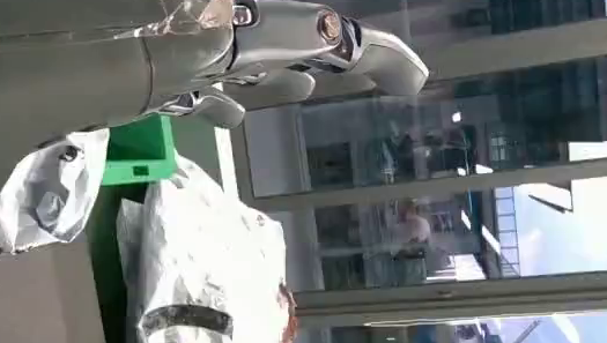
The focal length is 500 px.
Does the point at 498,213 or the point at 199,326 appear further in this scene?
the point at 498,213

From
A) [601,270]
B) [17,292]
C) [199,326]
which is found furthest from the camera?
[601,270]

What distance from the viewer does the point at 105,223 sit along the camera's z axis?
17.78 inches

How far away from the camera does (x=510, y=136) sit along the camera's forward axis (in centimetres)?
177.1

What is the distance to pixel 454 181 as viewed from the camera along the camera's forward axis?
182.5 centimetres

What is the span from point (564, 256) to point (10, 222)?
1889 millimetres

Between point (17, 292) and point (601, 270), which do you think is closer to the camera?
point (17, 292)

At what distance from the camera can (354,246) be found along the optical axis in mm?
1947

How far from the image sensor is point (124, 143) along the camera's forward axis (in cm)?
38.7

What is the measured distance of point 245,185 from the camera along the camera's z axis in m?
2.071

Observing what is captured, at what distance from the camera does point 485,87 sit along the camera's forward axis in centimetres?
178.5

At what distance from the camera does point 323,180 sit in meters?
1.973

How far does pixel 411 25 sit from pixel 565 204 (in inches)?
33.31

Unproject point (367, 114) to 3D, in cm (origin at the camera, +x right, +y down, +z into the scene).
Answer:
(24.3, -21.3, 190.9)

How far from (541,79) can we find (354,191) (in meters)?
0.772

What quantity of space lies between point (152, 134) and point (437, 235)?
1620 mm

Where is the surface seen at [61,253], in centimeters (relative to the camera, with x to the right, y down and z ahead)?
(-17.4, 5.9, 35.1)

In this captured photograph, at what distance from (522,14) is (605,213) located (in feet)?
2.447

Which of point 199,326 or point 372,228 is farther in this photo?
point 372,228

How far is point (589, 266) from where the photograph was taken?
5.576 feet

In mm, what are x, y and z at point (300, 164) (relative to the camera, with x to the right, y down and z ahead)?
(-14, -25, 1996)

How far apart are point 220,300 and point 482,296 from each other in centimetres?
151.6

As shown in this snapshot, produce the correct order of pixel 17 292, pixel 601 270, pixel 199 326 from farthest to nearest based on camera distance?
1. pixel 601 270
2. pixel 199 326
3. pixel 17 292
